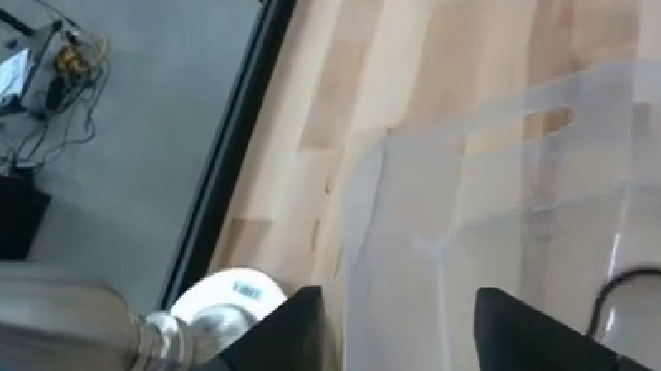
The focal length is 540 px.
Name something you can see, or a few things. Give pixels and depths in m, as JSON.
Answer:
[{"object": "bin", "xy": [547, 229], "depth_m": 0.265}]

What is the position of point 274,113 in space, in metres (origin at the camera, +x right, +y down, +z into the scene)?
(-0.044, -0.056, 0.431)

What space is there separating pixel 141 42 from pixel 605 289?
265.5 centimetres

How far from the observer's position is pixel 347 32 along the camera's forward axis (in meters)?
0.42

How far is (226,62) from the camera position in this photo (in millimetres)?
2109

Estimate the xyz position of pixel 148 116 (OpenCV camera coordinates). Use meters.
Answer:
(-0.753, -0.282, 2.272)

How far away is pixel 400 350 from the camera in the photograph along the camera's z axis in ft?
0.93

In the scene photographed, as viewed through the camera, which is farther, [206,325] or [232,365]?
[206,325]

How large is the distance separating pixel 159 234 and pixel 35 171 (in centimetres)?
114.0

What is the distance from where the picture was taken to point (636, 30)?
0.28m

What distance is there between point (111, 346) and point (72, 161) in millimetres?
2490

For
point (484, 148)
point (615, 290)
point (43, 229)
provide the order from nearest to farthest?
point (615, 290)
point (484, 148)
point (43, 229)

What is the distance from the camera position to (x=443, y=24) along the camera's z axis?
36.8 centimetres

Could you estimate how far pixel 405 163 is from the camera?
1.100 feet

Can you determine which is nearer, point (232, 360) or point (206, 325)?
point (232, 360)

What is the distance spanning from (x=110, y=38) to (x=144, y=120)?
2.535ft

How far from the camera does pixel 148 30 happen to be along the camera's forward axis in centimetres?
259.1

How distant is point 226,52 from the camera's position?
2138 mm
